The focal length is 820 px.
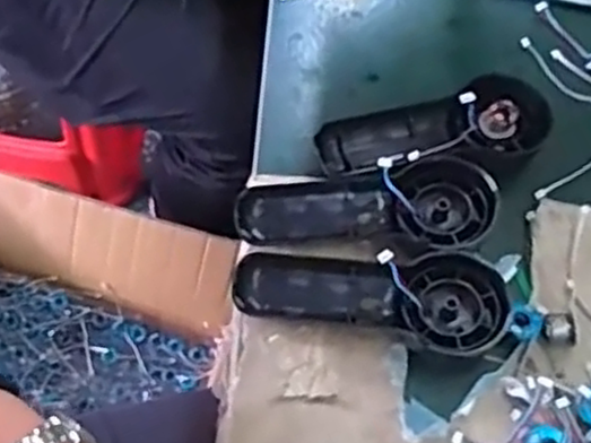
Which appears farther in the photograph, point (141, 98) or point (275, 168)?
point (141, 98)

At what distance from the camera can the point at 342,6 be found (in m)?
0.624

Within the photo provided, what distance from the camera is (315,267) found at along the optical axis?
0.490m

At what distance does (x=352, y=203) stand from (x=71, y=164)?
32.13 inches

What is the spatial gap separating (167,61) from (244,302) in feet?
1.412

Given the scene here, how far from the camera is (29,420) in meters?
0.344

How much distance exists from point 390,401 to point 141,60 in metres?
0.493

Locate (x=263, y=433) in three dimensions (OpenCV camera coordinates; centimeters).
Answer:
(-1.8, 11.8, 45.6)

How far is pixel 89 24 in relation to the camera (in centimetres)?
77.7

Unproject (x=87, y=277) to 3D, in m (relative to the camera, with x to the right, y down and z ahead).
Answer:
(-0.260, 0.070, 0.998)

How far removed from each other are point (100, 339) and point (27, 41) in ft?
1.248

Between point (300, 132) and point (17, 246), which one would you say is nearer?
point (300, 132)

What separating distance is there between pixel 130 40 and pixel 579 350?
522 millimetres

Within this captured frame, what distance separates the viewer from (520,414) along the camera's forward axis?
47.4 centimetres

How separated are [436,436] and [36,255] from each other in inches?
26.34

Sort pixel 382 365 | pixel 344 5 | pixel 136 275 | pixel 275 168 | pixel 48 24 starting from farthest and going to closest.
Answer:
pixel 136 275 → pixel 48 24 → pixel 344 5 → pixel 275 168 → pixel 382 365

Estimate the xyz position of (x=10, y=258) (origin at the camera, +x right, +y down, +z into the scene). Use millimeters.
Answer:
(-362, 47, 1002)

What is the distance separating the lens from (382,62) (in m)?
0.603

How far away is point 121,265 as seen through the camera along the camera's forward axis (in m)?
0.985

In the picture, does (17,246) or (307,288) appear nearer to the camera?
(307,288)

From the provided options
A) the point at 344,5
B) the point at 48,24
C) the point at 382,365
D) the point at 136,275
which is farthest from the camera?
the point at 136,275

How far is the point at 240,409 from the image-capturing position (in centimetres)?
46.1

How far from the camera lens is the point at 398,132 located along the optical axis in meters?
0.537
